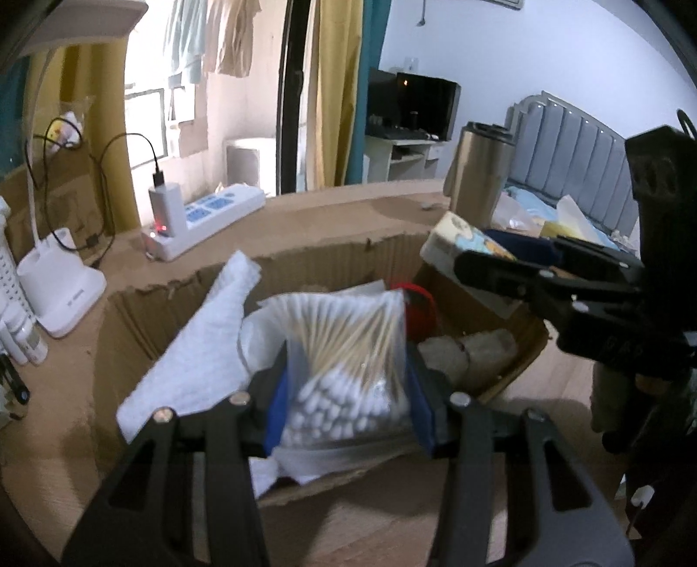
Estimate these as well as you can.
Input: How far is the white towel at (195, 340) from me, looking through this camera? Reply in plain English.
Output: Seen from the camera, the white towel at (195, 340) lies at a depth of 9.4 cm.
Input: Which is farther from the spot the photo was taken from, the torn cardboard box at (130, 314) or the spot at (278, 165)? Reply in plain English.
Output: Given the torn cardboard box at (130, 314) and the spot at (278, 165), the farther one from the lens is the spot at (278, 165).
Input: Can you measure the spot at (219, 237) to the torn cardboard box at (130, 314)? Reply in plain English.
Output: The vector from the spot at (219, 237) to the torn cardboard box at (130, 314) has a length of 19.6 cm.
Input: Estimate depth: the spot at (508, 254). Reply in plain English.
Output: From the viewpoint of this photo, the spot at (508, 254) is 14.3 cm away.
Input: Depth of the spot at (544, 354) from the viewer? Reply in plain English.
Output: The distance from the camera to the spot at (544, 354) is 20.0 cm.
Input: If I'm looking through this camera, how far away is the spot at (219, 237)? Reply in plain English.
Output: The distance between the lens and the spot at (219, 237) is 30.7 cm.
